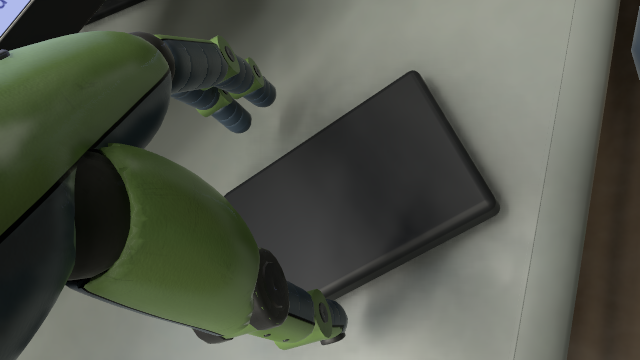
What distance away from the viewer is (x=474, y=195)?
18.8 centimetres

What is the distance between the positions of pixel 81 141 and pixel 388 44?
205 mm

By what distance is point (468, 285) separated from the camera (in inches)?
7.66

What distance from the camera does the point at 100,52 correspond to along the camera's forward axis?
95 millimetres

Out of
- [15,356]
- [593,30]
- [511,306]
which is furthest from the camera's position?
[593,30]

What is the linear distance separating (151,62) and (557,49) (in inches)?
6.96

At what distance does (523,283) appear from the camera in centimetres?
18.4

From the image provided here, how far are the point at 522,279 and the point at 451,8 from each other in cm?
14.0

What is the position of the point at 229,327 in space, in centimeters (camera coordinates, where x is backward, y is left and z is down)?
(-11.2, 2.2, 3.5)

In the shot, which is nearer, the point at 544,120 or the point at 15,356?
the point at 15,356

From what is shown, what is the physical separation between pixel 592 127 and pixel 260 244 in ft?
0.525

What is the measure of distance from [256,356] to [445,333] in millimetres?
98

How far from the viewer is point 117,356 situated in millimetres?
286

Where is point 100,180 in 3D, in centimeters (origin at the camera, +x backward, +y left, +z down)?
(-7.6, 3.6, 0.0)

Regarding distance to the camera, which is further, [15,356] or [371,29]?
[371,29]

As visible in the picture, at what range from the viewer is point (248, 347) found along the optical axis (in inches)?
9.45

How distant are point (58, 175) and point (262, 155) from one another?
20.8 cm

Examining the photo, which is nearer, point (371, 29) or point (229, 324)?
point (229, 324)

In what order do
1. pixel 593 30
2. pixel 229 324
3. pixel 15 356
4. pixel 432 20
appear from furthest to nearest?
pixel 432 20
pixel 593 30
pixel 229 324
pixel 15 356

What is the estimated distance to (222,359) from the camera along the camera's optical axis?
24.6 cm

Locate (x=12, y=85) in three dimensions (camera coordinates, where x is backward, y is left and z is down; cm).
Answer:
(-7.3, 4.8, -1.5)

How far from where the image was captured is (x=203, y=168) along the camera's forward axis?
0.298m

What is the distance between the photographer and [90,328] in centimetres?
30.6
